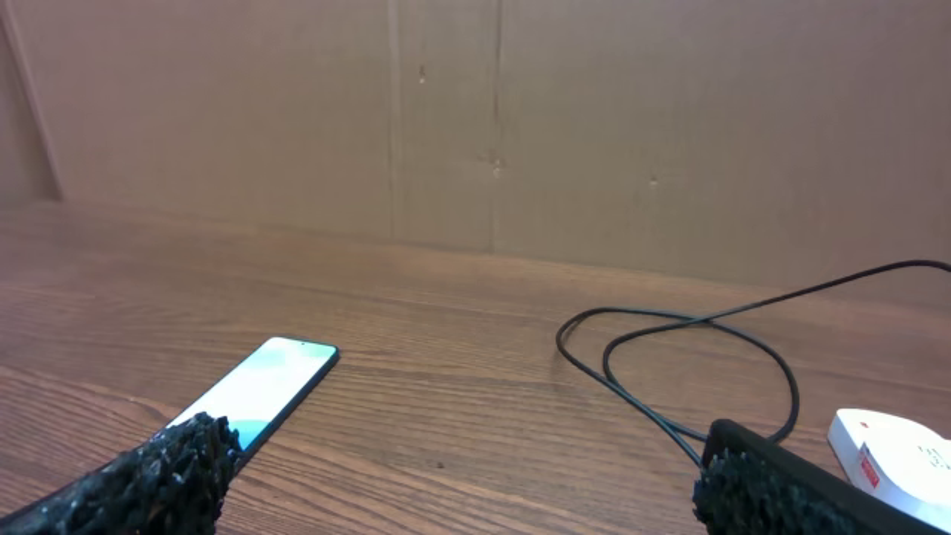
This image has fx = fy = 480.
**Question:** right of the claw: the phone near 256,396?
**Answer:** No

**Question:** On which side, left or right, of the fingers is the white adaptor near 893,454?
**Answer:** Right

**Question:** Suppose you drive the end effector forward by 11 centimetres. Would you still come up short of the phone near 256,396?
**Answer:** Yes

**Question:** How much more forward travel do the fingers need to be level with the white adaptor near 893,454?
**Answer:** 12.8 centimetres

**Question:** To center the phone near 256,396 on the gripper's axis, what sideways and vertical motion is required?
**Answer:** Left 17.1 centimetres and down 17.9 centimetres

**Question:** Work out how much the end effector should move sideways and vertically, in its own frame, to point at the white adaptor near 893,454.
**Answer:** Right 23.5 centimetres and down 13.5 centimetres

